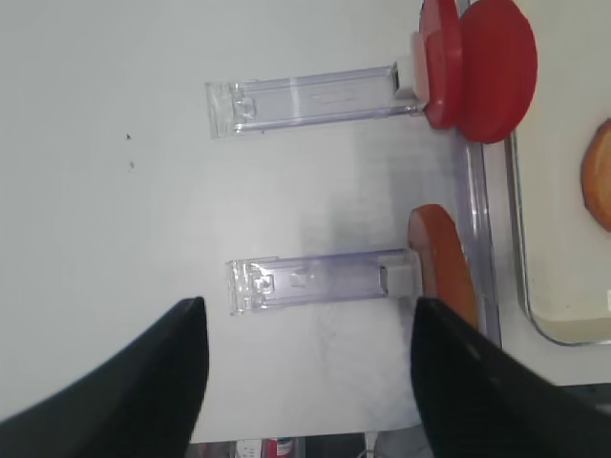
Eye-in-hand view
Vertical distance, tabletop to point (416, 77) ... 4 cm.
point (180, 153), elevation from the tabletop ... 0 cm.
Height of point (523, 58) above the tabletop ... 8 cm.
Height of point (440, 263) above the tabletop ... 9 cm.
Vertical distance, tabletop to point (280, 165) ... 0 cm.
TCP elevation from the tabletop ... 21 cm.
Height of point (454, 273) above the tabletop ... 10 cm.
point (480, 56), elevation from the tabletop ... 6 cm.
